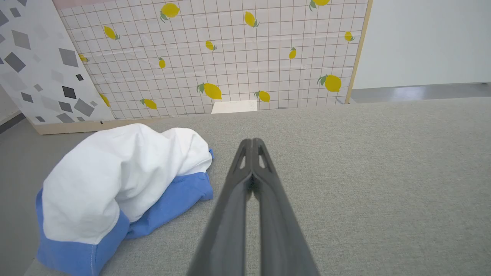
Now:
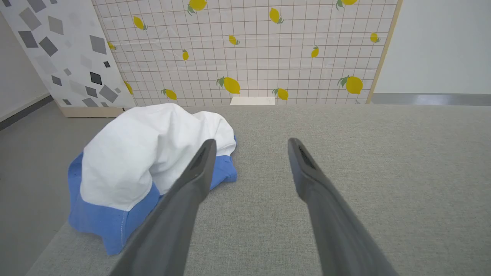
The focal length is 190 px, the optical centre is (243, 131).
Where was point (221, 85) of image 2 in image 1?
[202, 91]
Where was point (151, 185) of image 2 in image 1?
[118, 215]
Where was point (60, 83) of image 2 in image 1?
[31, 100]
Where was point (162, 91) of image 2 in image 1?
[141, 101]
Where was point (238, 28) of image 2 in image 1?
[213, 33]
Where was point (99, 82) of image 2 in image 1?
[73, 97]
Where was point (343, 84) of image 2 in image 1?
[322, 83]
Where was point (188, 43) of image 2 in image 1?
[163, 51]
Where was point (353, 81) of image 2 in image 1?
[332, 79]
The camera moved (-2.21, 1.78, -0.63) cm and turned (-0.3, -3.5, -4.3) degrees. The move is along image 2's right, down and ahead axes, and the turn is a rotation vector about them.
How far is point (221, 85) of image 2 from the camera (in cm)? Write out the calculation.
Match in image 1: (202, 91)
Lens distortion: small
With the camera's turn undone = (202, 91) rotated by (0.3, 3.5, 4.3) degrees = (217, 88)
Shift in x = 217 - 221 = -4 px, too small to triangulate
Depth ~ 98.7 cm
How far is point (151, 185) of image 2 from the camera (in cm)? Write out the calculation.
Match in image 1: (118, 215)
Lens distortion: small
With the camera's turn undone = (118, 215) rotated by (0.3, 3.5, 4.3) degrees = (129, 202)
Shift in x = 129 - 151 = -22 px
Pixels from centre = 129 - 243 = -114 px
Depth = (focal length * move right - pixels from centre * move ahead) / shift = (190 * (-2.21) - (-114) * (-0.63)) / (-22) = (-419.9 - 71.82) / (-22) = -491.72 / (-22) = 22.4 cm
